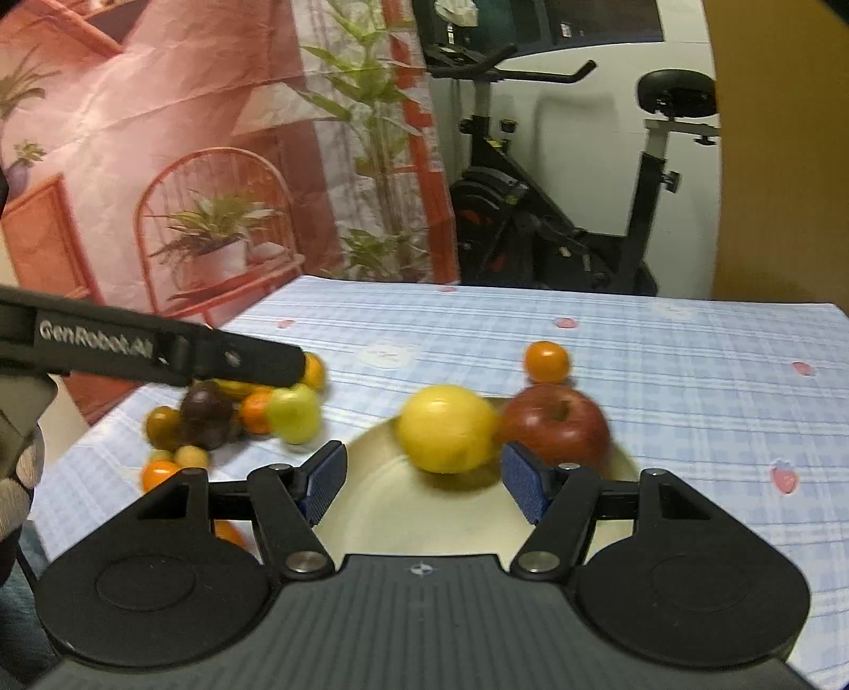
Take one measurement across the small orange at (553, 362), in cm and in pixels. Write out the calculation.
Physical span ≈ 3.7 cm
Opposite edges: (523, 362), (570, 362)
Span in pixels = 570 - 523 = 47 px
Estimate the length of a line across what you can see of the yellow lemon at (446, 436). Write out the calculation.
Physical span ≈ 5.4 cm
Opposite edges: (445, 475), (448, 384)
Span in pixels = √((448 - 445)² + (475 - 384)²) = 91 px
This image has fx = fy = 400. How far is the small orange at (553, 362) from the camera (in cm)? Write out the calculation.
Distance = focal length · physical span / span in pixels = 400 · 3.7 / 47 = 31.5 cm
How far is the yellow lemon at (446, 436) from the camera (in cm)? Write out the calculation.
Distance = focal length · physical span / span in pixels = 400 · 5.4 / 91 = 23.7 cm
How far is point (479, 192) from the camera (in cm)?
117.9
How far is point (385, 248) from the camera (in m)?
1.12
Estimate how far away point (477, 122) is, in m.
1.08
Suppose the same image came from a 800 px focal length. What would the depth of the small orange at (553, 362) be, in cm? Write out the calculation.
Distance = focal length · physical span / span in pixels = 800 · 3.7 / 47 = 63.0 cm
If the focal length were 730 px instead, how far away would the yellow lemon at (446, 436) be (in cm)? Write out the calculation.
Distance = focal length · physical span / span in pixels = 730 · 5.4 / 91 = 43.3 cm
